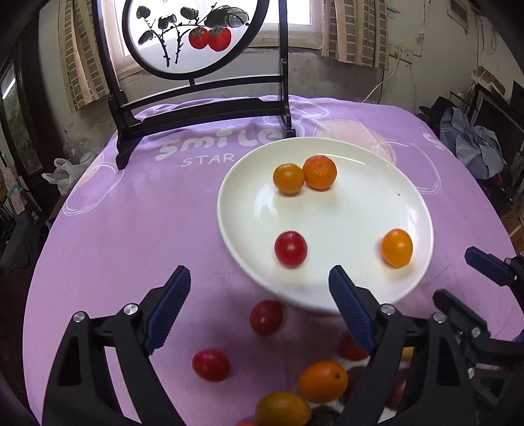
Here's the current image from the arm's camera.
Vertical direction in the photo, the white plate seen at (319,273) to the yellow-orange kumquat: up.
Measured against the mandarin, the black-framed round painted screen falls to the left in the image.
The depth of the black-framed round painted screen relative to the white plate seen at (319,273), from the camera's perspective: farther.
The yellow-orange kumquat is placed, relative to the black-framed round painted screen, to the right in this shot.
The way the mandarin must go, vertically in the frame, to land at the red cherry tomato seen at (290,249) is down.
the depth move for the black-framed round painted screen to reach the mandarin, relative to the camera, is closer
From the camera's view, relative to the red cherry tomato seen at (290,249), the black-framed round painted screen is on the left.
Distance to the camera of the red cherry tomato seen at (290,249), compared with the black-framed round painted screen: closer.
